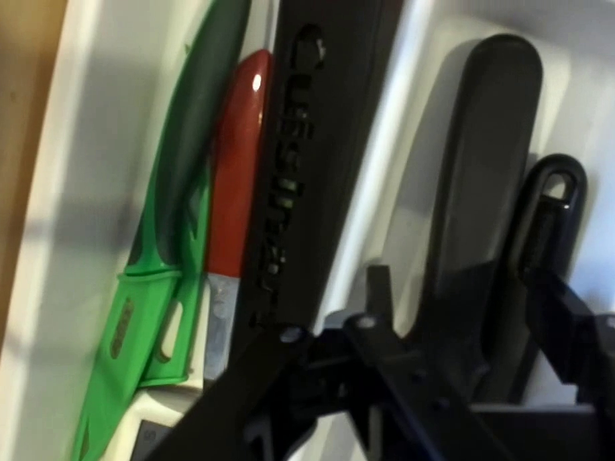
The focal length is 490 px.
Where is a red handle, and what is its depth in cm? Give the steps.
Position in the image: (237, 139)
Opposite edges: (220, 274), (249, 56)
Apparent size = √((249 − 220)² + (274 − 56)²) = 220 px
Real size ≈ 8.4 cm
Depth = focal length × real size / apparent size = 490 × 8.4 / 220 = 18.7 cm
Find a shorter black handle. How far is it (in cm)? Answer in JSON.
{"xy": [547, 220], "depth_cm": 18.6}
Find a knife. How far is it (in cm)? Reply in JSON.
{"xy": [151, 275], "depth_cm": 18.2}
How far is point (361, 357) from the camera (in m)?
0.108
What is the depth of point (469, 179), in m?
0.178
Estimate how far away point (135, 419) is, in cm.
19.3
